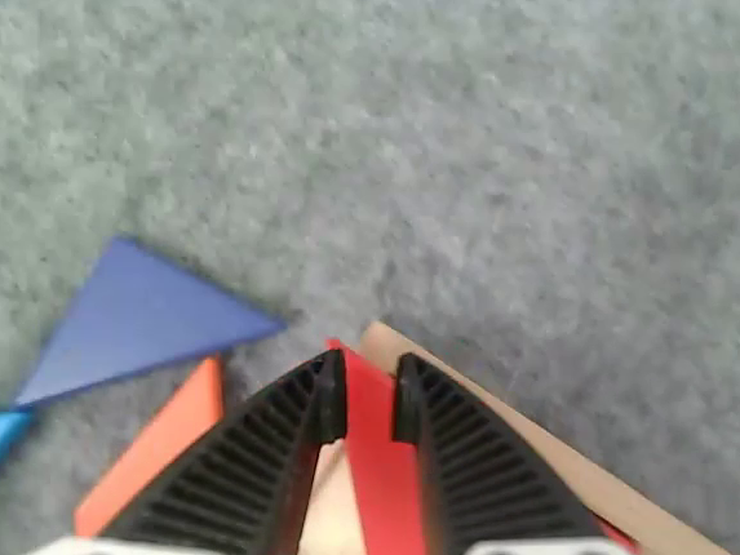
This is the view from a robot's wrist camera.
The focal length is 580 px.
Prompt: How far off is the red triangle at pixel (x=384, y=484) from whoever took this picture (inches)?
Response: The camera sees the red triangle at pixel (x=384, y=484) at a depth of 5.7in.

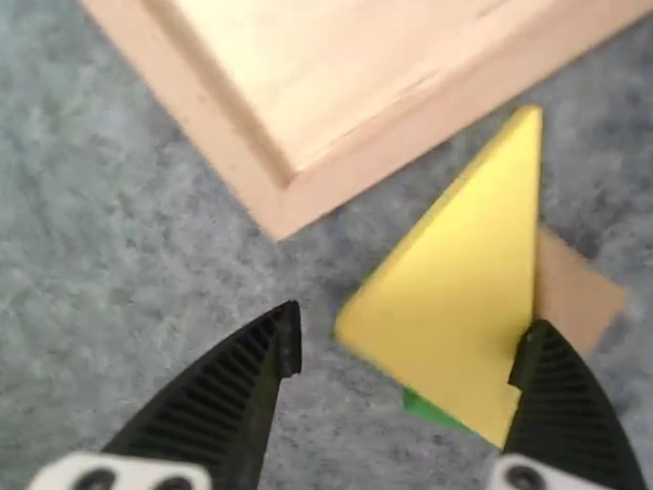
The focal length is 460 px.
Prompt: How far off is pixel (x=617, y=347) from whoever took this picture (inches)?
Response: The camera sees pixel (x=617, y=347) at a depth of 5.3in.

